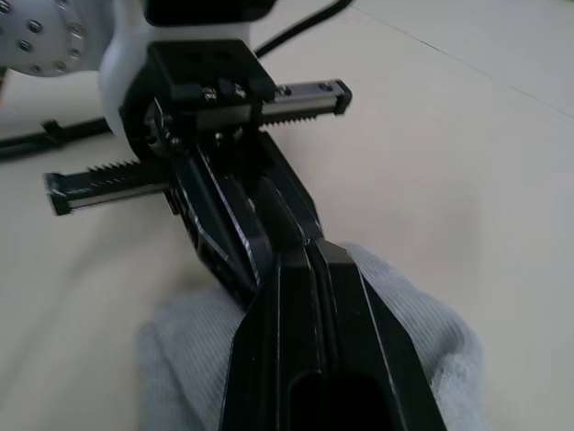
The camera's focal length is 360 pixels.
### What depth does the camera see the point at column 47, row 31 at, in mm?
156mm.

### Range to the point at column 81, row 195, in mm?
118mm.

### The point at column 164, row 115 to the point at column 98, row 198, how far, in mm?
39mm.

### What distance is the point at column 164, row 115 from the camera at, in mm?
111mm.

